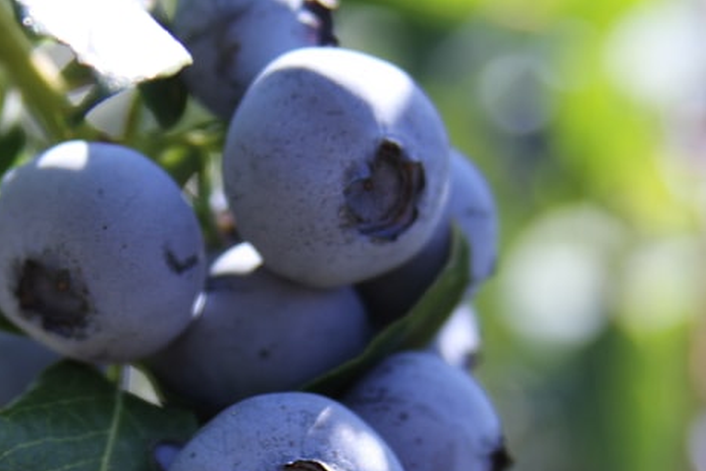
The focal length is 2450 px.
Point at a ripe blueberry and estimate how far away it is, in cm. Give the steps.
Position in the image: (259, 335)
Edge pixels: (150, 369), (361, 305)
Size in the image = √((361 - 150)² + (369 - 305)²) = 220 px
True size ≈ 1.4 cm
Distance = focal length · true size / size in the image = 2450 · 1.4 / 220 = 15.6 cm
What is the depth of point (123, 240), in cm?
15.3
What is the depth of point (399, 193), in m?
0.158
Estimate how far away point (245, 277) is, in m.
0.162
